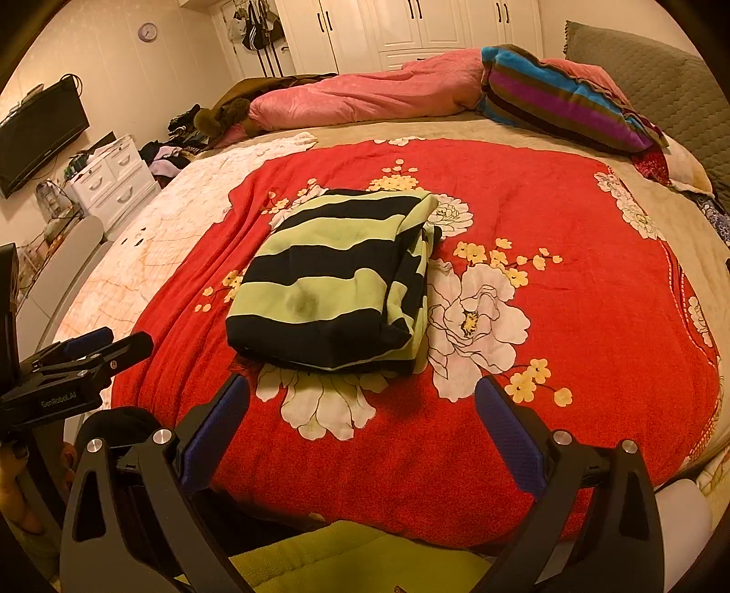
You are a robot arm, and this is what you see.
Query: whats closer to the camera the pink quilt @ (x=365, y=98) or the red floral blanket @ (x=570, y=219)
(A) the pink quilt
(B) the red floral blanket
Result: B
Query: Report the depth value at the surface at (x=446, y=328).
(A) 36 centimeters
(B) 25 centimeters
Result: B
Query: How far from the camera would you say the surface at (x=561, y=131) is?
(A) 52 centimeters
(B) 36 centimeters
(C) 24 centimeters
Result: A
